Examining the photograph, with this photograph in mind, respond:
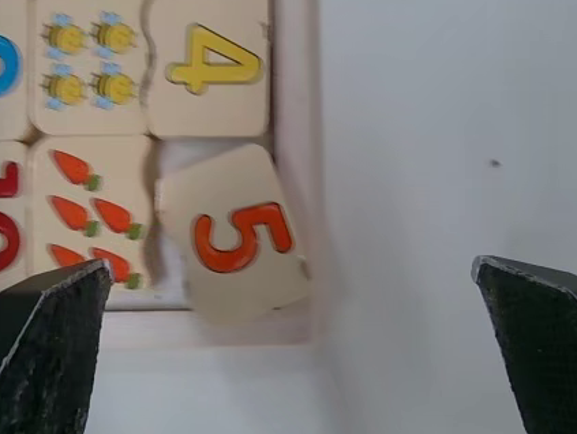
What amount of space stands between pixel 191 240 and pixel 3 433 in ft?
0.214

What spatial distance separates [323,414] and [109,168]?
2.98 inches

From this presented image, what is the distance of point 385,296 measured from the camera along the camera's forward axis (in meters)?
0.124

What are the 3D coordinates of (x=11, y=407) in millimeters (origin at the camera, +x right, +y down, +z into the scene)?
(-33, 23, 59)

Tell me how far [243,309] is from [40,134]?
62mm

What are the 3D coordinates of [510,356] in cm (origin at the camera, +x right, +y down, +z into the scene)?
(3.8, 2.4, 9.4)

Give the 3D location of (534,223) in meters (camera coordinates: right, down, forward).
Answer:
(0.055, 0.002, 0.125)

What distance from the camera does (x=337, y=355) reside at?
0.407ft

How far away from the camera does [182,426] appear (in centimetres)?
12.3

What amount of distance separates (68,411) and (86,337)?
13mm

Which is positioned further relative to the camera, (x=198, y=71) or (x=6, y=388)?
(x=198, y=71)

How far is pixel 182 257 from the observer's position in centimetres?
11.9

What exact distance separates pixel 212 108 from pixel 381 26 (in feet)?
0.140

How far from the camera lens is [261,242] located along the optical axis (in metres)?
0.120

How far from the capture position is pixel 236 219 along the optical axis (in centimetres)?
12.0

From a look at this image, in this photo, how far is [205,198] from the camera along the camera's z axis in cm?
11.9

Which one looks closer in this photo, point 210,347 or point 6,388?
point 6,388

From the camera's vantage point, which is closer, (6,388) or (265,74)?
(6,388)

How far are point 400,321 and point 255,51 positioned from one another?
0.070m

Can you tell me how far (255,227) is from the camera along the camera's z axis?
120 mm

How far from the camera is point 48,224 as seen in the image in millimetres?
119
